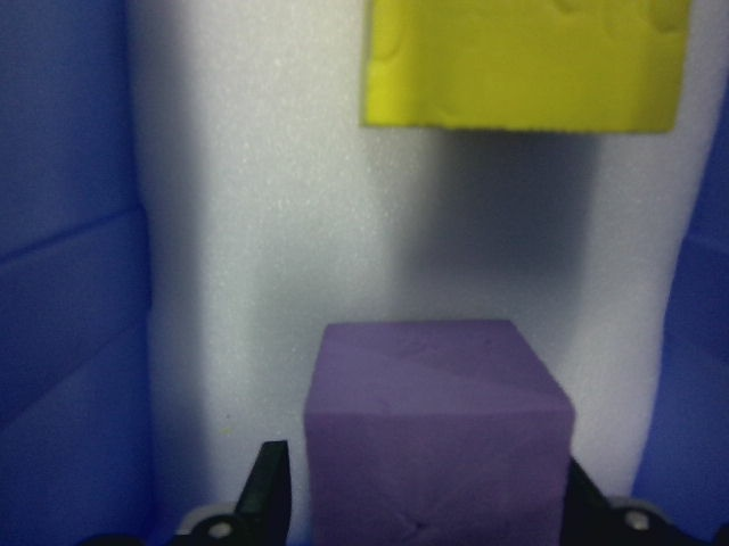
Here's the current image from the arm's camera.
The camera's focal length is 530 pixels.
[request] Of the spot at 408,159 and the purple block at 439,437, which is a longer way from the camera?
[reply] The spot at 408,159
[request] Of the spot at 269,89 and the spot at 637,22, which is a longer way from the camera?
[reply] The spot at 269,89
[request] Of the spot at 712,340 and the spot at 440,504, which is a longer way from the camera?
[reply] The spot at 712,340
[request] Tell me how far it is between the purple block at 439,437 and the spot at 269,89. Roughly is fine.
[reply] Roughly 4 in
